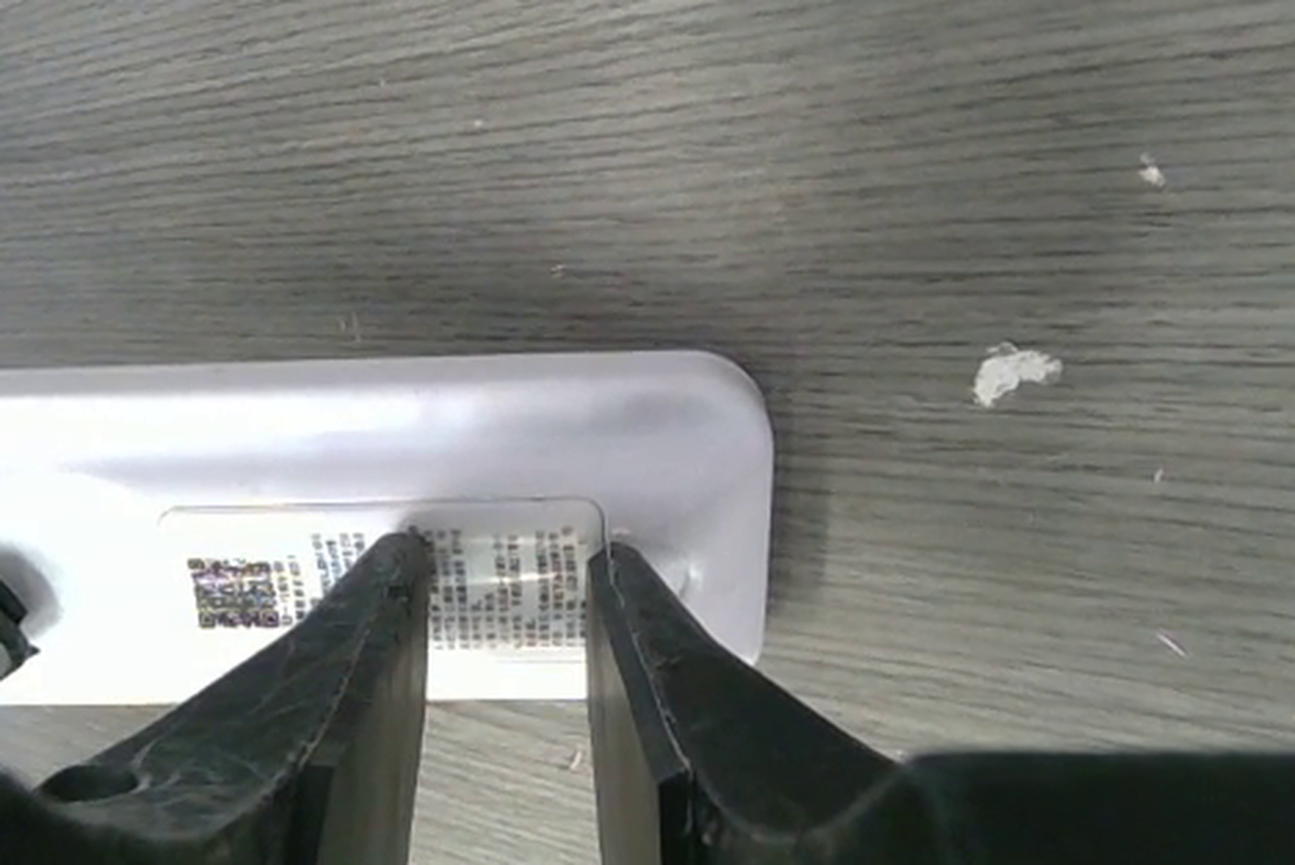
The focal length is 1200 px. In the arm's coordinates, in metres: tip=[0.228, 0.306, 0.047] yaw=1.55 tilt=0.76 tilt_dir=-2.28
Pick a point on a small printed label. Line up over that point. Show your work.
Small printed label: at (266, 562)
Spot straight below the gripper: (504, 569)
Error right in the picture ≈ -0.025 m
Error up in the picture ≈ -0.001 m
Picture right, in the arm's axes = (cos(yaw), sin(yaw)) = (cos(1.55), sin(1.55)) = (0.021, 1.000)
Picture up, in the arm's axes = (-sin(yaw), cos(yaw)) = (-1.000, 0.021)
Move = error right × picture right + error up × picture up = -0.025 × (0.021, 1.000) + (-0.001) × (-1.000, 0.021) = (0.000, -0.025) m
Target = tip + move = (0.228, 0.306) + (0.000, -0.025) = (0.228, 0.281) m
Distance to move = √(0.000² + (-0.025)²) = 0.025 m
Lined up before moving (within 0.02 m)? 0.025 ≥ 0.02, so no
